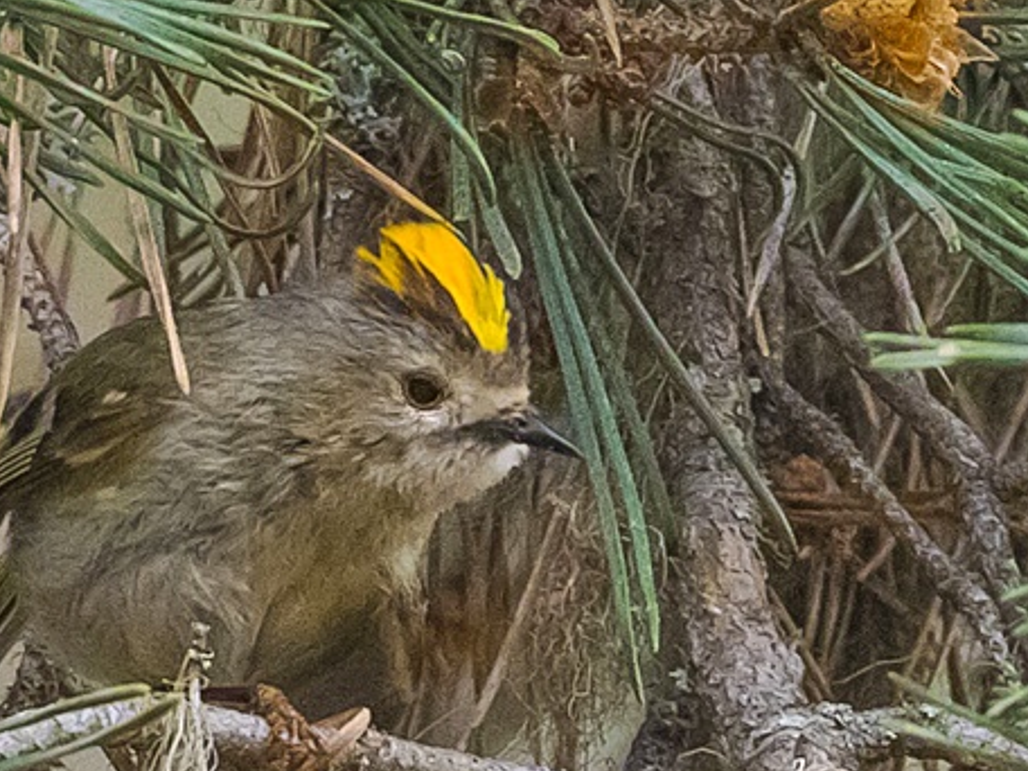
- What's the z-distance of the tree branch @ (699, 470) from the camera? Measure in millimetres. Leave out the unit.
= 355
- Compute the depth of the golden-crowned kinglet in camera coordinates. Measure in millimetres. Leave out the unit.
= 384
- Checking: how far is the thin twig @ (936, 442) from the golden-crowned kinglet @ (235, 481)? Measure in millimetres. Leave out the unit.
= 80
- The tree branch @ (699, 470) from pixel (591, 661), distance? Measure in millimetres. Leave out the unit.
= 38
- Determine whether the thin twig @ (936, 442) is located at a distance greater than 300 mm from the camera. Write 1 for yes and 0 for no.
= 1
- How far off is pixel (102, 575) from whoever took this picture? Measure in millimetres. Leave out the unit.
= 382
- How far back from the lens is pixel (986, 605)? Measure in millimetres. Leave out the unit.
= 354
- What's the depth of pixel (375, 377) in this frame? Measure in millimetres. Leave out the unit.
= 388
